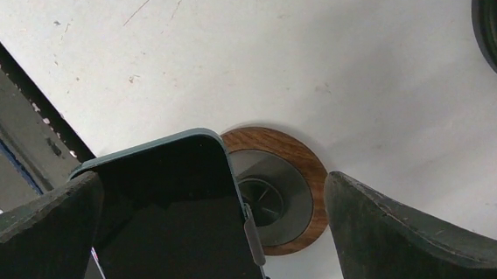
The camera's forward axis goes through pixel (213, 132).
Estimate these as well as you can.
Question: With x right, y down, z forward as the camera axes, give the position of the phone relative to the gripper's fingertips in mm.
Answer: (-15, 34, 21)

